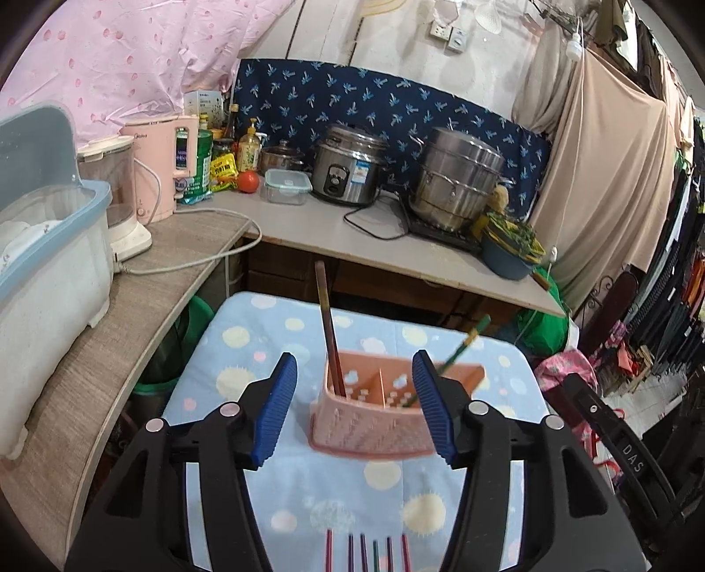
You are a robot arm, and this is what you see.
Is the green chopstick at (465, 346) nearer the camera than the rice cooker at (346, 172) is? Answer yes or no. Yes
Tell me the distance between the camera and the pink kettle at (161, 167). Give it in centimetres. In camera coordinates, the pink kettle at (161, 167) has a depth of 45.0 cm.
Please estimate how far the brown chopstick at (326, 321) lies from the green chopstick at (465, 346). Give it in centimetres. The Euclidean distance from the brown chopstick at (326, 321) to the green chopstick at (465, 346) measures 15.3 cm.
